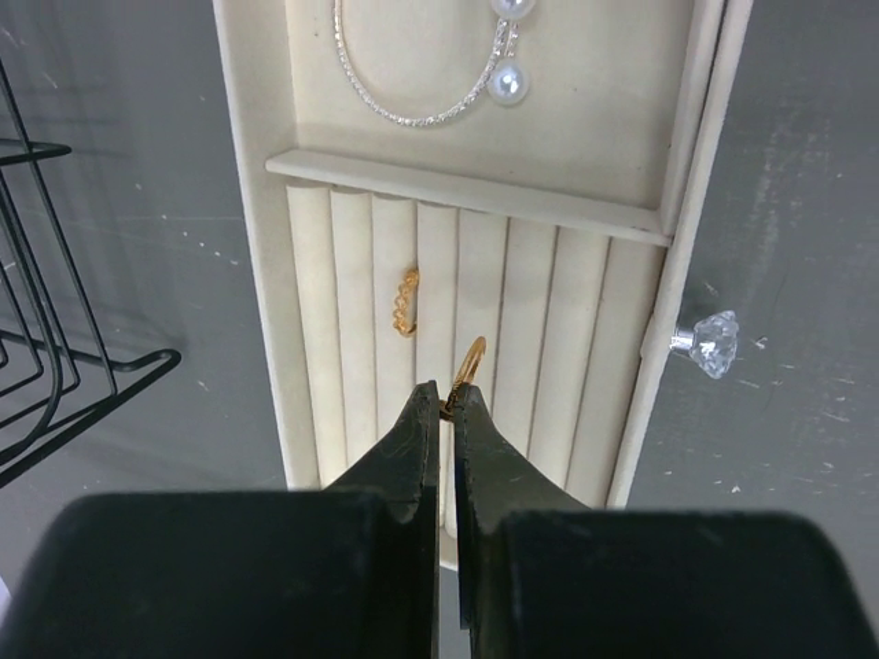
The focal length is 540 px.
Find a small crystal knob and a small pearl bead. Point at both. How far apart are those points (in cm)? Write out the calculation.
Small crystal knob: at (709, 343), depth ≈ 14.8 cm
Small pearl bead: at (508, 85), depth ≈ 14.6 cm
Offset in the image plane ≈ 9.0 cm
Depth offset = 14.8 − 14.6 = 0.2 cm
Distance = √(offset in the image plane² + depth offset²) = √(9.0² + 0.2²) = 9.0 cm
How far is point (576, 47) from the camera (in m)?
0.14
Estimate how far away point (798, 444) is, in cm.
17.0
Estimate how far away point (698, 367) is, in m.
0.17
